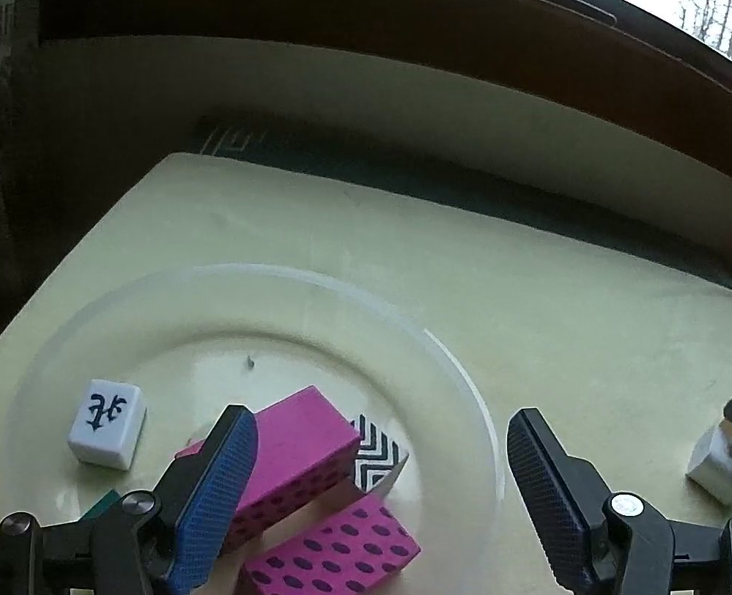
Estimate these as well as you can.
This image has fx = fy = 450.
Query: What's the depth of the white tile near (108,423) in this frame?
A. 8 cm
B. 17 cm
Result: B
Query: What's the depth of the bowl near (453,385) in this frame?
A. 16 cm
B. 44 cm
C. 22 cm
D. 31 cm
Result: C
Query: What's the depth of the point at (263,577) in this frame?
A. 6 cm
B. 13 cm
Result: B
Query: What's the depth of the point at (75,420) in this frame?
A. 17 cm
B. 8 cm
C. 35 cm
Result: A
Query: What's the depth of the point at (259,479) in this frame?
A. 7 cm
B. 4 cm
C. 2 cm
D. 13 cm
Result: D
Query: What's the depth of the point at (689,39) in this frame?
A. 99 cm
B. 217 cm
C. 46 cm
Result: C
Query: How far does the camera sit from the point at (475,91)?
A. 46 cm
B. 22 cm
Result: A
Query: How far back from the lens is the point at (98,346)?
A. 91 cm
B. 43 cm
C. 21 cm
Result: C
